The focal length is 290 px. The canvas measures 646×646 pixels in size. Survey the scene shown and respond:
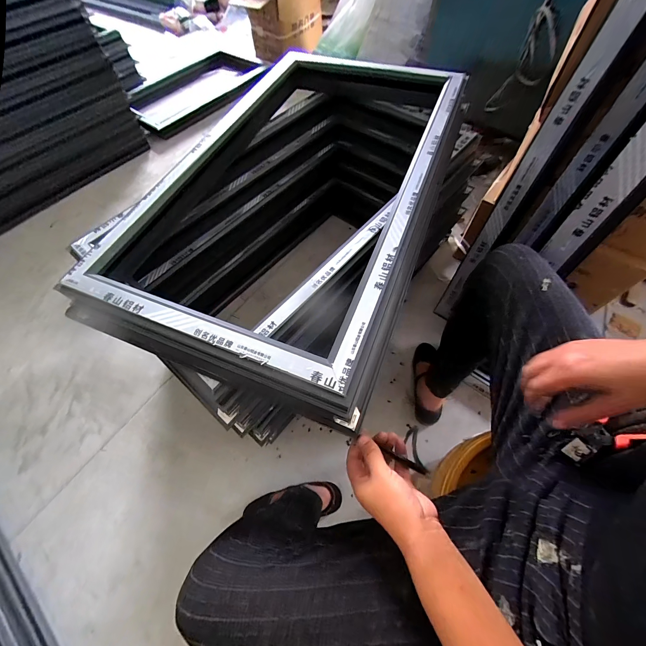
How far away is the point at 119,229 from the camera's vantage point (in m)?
0.508

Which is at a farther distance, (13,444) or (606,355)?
(13,444)

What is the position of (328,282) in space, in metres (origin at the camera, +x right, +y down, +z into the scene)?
(0.011, -0.075, 0.536)

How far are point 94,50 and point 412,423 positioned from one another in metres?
1.945

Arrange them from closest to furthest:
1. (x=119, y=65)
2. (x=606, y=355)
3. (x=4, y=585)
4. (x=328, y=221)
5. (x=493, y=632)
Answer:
(x=493, y=632)
(x=606, y=355)
(x=4, y=585)
(x=328, y=221)
(x=119, y=65)

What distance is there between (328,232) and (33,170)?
1374mm

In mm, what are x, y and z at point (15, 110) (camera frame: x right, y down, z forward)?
(-1272, -878, 1195)

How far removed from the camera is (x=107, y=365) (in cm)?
93.7

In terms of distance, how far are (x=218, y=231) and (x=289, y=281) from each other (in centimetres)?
38.9

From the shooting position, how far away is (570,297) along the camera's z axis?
462 mm

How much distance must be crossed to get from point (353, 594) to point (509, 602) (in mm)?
155

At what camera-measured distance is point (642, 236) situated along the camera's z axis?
72.7cm

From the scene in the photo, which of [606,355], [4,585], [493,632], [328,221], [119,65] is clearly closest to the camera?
[493,632]

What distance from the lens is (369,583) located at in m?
0.314

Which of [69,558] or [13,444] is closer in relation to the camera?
[69,558]

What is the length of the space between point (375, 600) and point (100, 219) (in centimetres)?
180.3

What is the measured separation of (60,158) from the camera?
1354 mm

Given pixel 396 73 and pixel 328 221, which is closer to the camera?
pixel 396 73

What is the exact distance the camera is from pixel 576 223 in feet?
1.635

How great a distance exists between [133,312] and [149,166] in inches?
60.28

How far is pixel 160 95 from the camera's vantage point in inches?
75.07

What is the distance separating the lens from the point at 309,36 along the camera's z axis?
1.898 meters

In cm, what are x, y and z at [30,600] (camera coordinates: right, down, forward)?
(-69.9, 66.4, 69.2)
